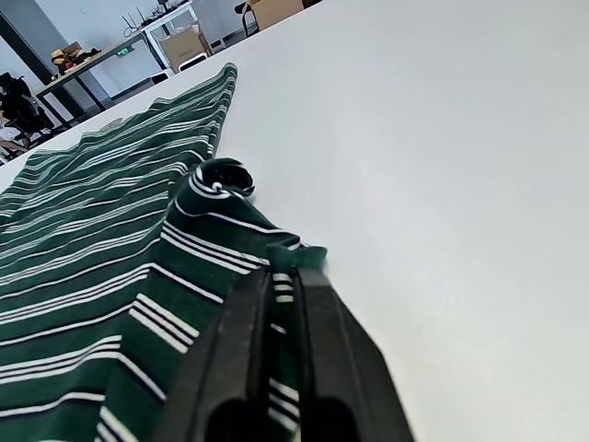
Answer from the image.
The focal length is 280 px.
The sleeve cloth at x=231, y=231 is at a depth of 12.7 cm.
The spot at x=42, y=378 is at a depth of 13.1 cm.
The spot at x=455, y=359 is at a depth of 8.4 cm.
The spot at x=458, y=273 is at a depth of 9.9 cm.
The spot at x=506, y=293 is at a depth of 9.1 cm.
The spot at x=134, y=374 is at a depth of 10.5 cm.
